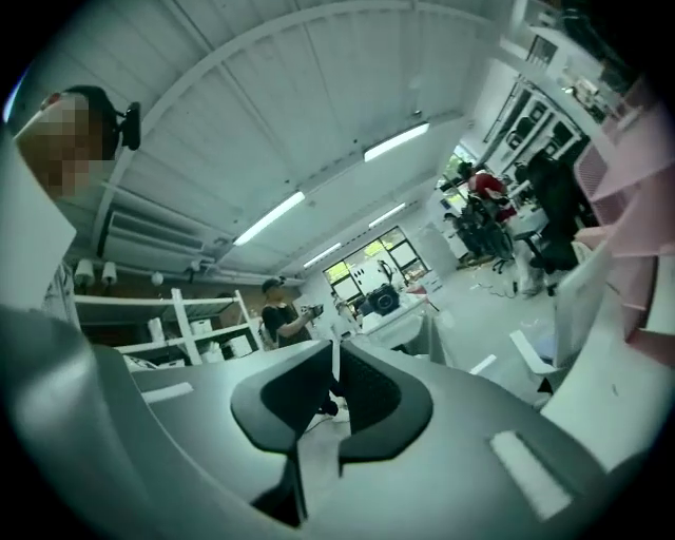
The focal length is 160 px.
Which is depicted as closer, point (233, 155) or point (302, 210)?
point (233, 155)

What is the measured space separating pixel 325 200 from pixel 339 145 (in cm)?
113.5

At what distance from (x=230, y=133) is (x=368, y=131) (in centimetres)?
179.5

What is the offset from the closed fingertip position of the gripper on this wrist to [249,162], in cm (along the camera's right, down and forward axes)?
(-102.5, -123.7, 142.7)

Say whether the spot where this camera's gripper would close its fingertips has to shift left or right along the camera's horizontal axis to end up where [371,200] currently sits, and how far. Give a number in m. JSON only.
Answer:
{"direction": "right", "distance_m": 0.847}

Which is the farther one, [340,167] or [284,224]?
[284,224]

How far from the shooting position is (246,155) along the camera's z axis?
56.37 inches

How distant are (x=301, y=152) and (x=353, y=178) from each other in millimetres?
1243

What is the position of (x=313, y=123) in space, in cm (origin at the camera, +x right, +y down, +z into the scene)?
(-28.5, -163.0, 148.6)

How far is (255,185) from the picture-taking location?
6.111 ft

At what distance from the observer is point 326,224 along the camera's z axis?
12.387 feet

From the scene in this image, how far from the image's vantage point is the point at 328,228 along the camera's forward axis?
4050 millimetres

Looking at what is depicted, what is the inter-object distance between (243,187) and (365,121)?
6.070 ft

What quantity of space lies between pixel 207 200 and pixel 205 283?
160.3 cm

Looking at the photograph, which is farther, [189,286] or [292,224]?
[292,224]

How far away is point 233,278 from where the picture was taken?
2.83 m

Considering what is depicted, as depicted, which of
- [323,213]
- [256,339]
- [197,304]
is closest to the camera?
[197,304]

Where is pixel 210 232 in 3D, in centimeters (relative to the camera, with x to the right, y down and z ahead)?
(-197.2, -49.9, 205.9)

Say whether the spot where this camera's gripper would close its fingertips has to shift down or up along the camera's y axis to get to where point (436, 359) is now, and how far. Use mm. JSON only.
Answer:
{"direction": "down", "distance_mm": 378}

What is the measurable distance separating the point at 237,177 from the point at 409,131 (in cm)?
234.3

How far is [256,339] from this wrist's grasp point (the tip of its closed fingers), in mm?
2513

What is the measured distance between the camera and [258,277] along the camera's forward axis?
3.45m

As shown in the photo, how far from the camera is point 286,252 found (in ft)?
13.27

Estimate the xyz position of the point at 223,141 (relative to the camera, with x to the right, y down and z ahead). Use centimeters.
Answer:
(-114.7, -122.5, 114.7)

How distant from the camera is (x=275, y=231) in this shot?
118.58 inches

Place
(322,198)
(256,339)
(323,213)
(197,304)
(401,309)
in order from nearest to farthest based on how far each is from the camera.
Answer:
(401,309) < (197,304) < (256,339) < (322,198) < (323,213)

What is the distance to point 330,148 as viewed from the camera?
1.93 meters
